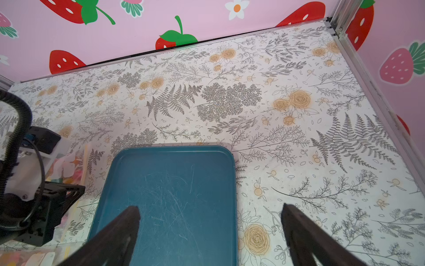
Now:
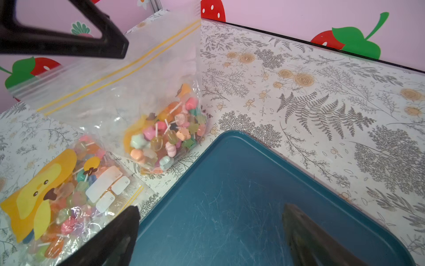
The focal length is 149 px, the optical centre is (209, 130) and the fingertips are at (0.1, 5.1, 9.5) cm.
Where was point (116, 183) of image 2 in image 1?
[42, 263]
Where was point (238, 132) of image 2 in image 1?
[126, 149]
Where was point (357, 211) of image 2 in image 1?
[204, 146]
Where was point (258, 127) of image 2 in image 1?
[140, 136]
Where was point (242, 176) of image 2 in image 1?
[139, 177]
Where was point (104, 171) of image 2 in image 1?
[25, 264]
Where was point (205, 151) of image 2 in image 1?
[106, 181]
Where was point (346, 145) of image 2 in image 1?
[192, 111]
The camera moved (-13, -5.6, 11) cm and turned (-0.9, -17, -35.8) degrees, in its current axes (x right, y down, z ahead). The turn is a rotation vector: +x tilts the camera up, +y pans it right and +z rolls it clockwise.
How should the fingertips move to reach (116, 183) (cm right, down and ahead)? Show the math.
Match in image 1: (42, 263)
Lens distortion: small, but non-square pixels can throw off triangulation
Depth by eye ≈ 25.3 cm
Right of the camera ≈ -15.8 cm
Down from the camera ≈ 8.4 cm
From the fingertips = (right, down, depth) − fingertips = (-15.8, 8.4, 25.3) − (0.1, 5.1, 9.5) = (-15.9, 3.3, 15.8) cm
Would closing now pinch that exact spot? no
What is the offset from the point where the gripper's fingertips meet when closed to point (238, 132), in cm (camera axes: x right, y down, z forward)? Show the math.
Match in image 1: (126, 149)
Lens distortion: small
With the camera's turn undone = (126, 149) rotated by (0.9, 17, 35.8) degrees = (179, 111)
Shift in x = 179 − 238 = -59 px
Pixels from centre = 179 − 209 = -30 px
Depth = (focal length × move right − pixels from centre × move ahead) ÷ shift = (149 × (-13) − (-30) × 11) ÷ (-59) = (-1937 − (-330)) ÷ (-59) = -1607 ÷ (-59) = 27.2 cm
Right of the camera = (x − centre x) × depth ÷ focal length = (238 − 209) × 27.2 ÷ 149 = 5.3 cm
Down from the camera = (y − centre y) × depth ÷ focal length = (132 − 130) × 27.2 ÷ 149 = 0.4 cm
From the fingertips = (right, down, depth) − fingertips = (5.3, 0.4, 27.2) − (0.1, 5.1, 9.5) = (5.2, -4.7, 17.7) cm
Would closing now pinch that exact spot? no
